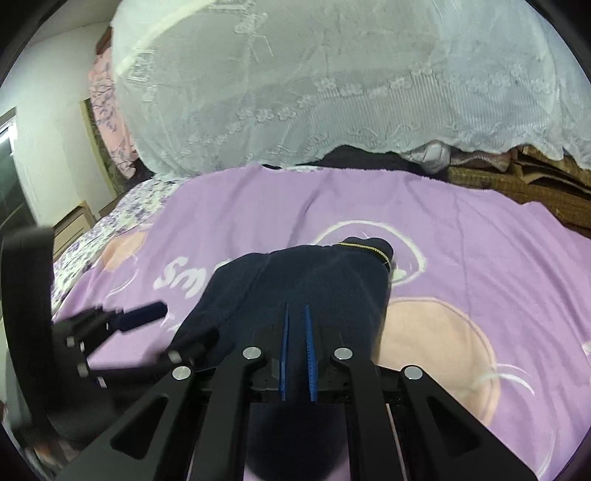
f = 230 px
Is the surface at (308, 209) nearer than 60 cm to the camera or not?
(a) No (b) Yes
b
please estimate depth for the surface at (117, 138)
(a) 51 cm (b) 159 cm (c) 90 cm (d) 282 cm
c
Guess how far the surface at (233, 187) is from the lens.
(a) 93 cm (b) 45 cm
b
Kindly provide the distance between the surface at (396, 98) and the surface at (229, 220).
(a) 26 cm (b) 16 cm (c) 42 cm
c
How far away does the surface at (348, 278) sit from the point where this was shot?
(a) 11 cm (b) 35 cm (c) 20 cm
c
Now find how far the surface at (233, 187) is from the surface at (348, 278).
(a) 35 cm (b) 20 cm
a
